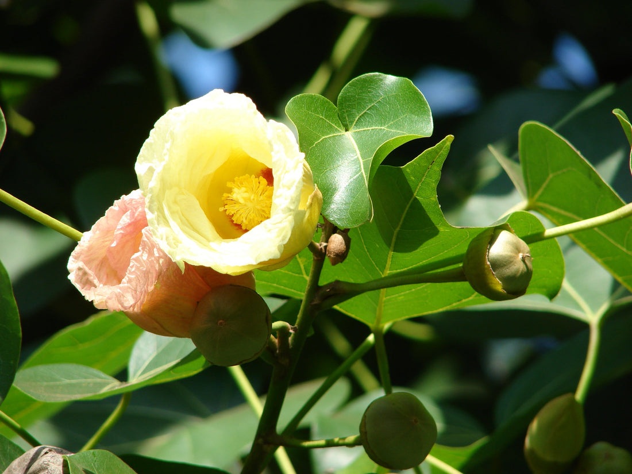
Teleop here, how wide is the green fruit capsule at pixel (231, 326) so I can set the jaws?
3 cm.
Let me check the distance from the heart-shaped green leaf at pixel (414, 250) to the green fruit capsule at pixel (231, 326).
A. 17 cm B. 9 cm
B. 9 cm
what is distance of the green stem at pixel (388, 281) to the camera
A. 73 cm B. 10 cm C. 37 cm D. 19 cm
C. 37 cm
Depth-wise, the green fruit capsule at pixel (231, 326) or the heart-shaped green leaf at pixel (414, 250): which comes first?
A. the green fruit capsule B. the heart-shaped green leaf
A. the green fruit capsule
